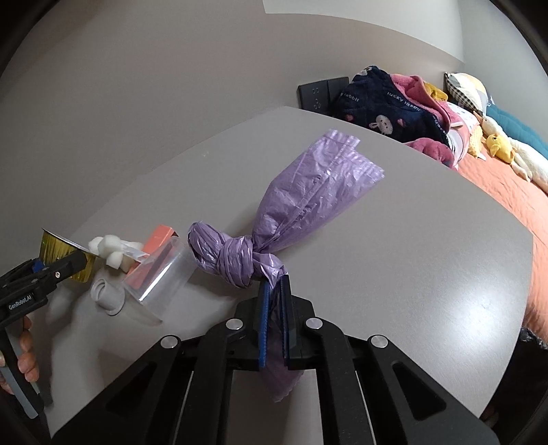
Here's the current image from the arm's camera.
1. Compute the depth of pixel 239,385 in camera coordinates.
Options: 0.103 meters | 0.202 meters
0.103 meters
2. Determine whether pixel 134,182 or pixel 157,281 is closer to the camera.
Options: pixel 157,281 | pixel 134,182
pixel 157,281
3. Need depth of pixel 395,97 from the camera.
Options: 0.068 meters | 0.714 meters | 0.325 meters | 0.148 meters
0.325 meters
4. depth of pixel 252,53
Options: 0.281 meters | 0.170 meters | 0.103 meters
0.281 meters
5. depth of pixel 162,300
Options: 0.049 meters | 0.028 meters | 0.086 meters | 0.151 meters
0.151 meters
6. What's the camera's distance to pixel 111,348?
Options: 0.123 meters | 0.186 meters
0.123 meters
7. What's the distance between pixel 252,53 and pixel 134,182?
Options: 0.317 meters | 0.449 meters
0.317 meters
